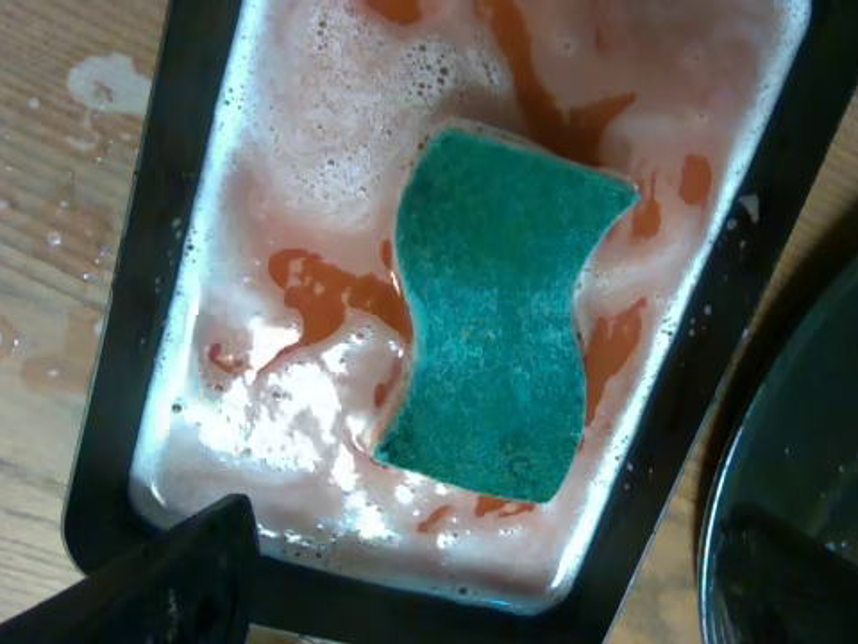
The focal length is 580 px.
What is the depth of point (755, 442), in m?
0.226
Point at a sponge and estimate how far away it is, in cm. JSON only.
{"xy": [499, 331], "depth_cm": 18.1}
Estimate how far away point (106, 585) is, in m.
0.063
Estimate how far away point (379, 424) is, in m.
0.218
